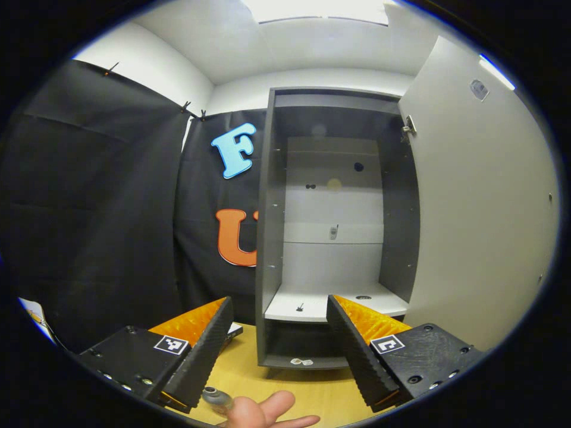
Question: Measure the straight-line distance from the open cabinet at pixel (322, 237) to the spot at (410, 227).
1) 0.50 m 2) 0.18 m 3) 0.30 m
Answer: 3) 0.30 m

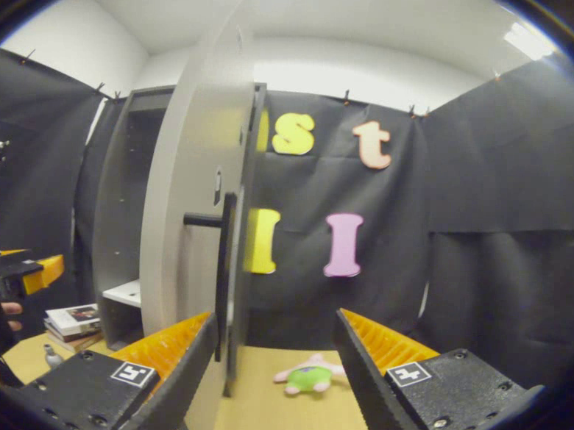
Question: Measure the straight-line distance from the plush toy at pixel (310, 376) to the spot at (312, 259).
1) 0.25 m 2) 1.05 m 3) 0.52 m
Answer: 3) 0.52 m

